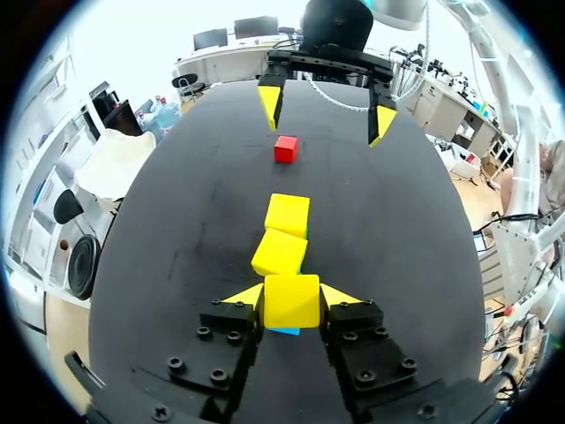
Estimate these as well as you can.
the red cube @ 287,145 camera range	0.273 meters
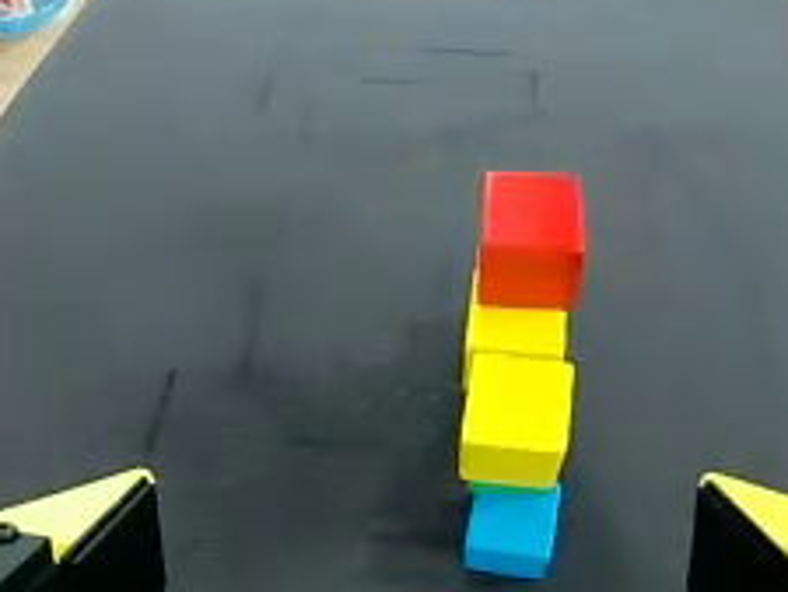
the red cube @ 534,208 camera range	0.219 meters
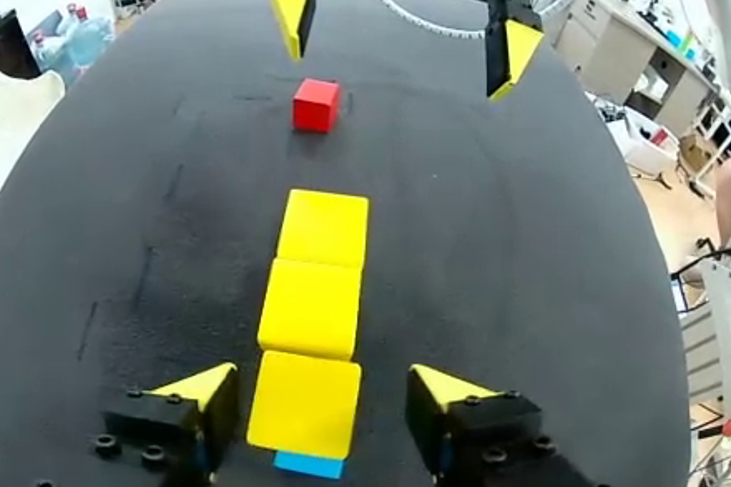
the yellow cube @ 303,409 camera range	0.096 meters
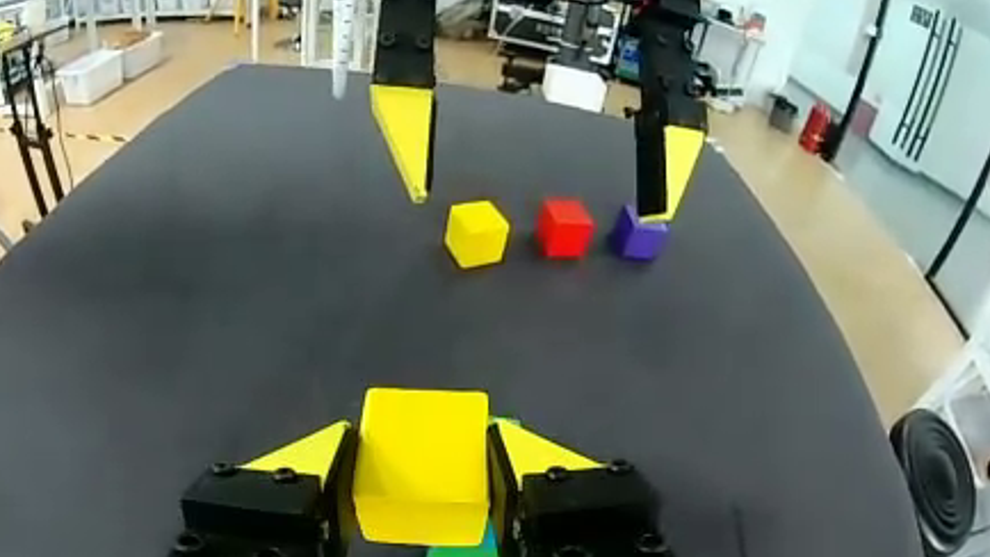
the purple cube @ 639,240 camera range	0.343 meters
